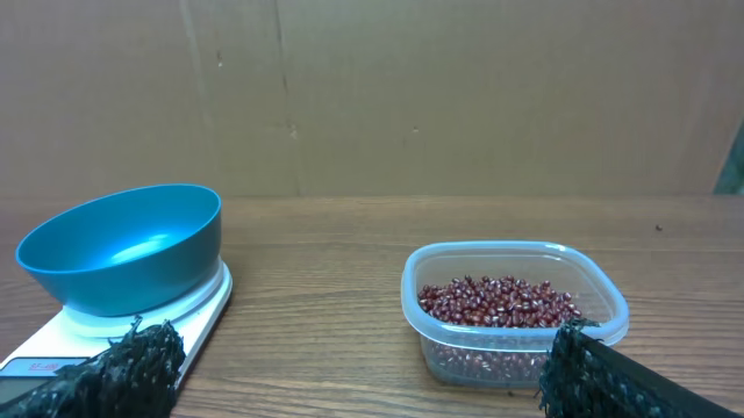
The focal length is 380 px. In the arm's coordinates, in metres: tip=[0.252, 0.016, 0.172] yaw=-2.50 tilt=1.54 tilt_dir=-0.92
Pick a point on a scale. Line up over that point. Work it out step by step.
Scale: pixel (71, 340)
Spot straight below the gripper: below the picture
Error right in the picture: about -0.267 m
Error up in the picture: about 0.167 m
Picture right, in the arm's axes = (cos(yaw), sin(yaw)) = (cos(-2.50), sin(-2.50)) = (-0.801, -0.598)
Picture up, in the arm's axes = (-sin(yaw), cos(yaw)) = (0.598, -0.801)
Move = error right * picture right + error up * picture up = -0.267 * (-0.801, -0.598) + 0.167 * (0.598, -0.801) = (0.314, 0.026) m
Goal = tip + move = (0.252, 0.016) + (0.314, 0.026) = (0.566, 0.042) m
Distance to move = sqrt(0.314^2 + 0.026^2) = 0.315 m
Lined up already (within 0.02 m)? 0.315 >= 0.02, so no
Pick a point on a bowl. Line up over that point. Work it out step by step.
Bowl: pixel (128, 278)
Spot straight below the gripper: below the picture
Error right in the picture: about -0.196 m
Error up in the picture: about 0.169 m
Picture right, in the arm's axes = (cos(yaw), sin(yaw)) = (cos(-2.50), sin(-2.50)) = (-0.801, -0.598)
Picture up, in the arm's axes = (-sin(yaw), cos(yaw)) = (0.598, -0.801)
Move = error right * picture right + error up * picture up = -0.196 * (-0.801, -0.598) + 0.169 * (0.598, -0.801) = (0.258, -0.018) m
Goal = tip + move = (0.252, 0.016) + (0.258, -0.018) = (0.510, -0.002) m
Distance to move = sqrt(0.258^2 + (-0.018)^2) = 0.259 m
Lined up already (within 0.02 m)? 0.259 >= 0.02, so no
